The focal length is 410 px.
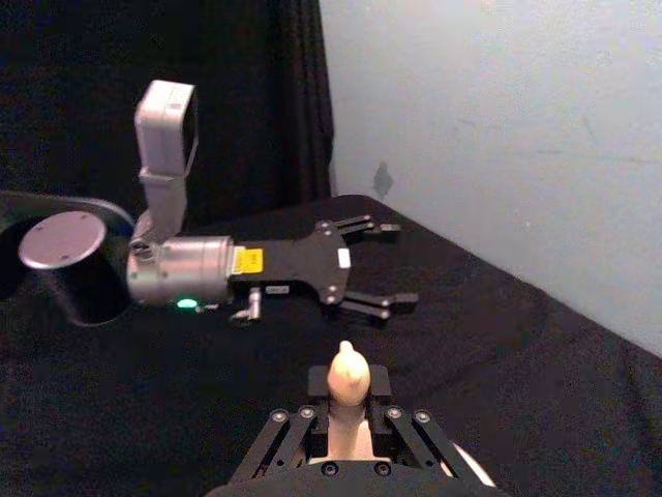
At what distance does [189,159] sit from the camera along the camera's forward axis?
0.801 ft

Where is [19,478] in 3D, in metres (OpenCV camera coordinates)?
(-0.235, 0.175, 0.308)

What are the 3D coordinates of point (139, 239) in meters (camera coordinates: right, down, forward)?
(-0.135, -0.007, 0.288)

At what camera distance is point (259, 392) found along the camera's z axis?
38.2cm

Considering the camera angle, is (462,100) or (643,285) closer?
(643,285)

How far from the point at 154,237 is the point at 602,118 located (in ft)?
1.375

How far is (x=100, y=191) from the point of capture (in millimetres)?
808

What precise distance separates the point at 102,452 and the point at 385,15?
68.3 cm

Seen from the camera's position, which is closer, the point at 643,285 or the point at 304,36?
the point at 643,285

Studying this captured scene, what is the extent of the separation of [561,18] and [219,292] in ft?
1.377

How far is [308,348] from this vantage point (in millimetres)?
437

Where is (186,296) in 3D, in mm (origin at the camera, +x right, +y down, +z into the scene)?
(-110, 37, 315)

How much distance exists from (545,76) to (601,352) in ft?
0.955

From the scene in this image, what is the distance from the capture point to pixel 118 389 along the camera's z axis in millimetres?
389

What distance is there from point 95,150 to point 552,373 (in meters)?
0.829

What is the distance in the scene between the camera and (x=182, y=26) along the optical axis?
76.2 cm

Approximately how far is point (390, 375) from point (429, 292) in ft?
0.508

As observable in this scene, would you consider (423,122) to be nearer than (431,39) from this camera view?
No

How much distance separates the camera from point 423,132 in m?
0.637

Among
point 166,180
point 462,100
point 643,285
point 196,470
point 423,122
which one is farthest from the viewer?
point 423,122

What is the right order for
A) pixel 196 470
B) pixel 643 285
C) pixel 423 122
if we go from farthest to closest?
pixel 423 122 → pixel 643 285 → pixel 196 470

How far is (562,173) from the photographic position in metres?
0.443

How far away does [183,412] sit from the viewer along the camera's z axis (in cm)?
36.3
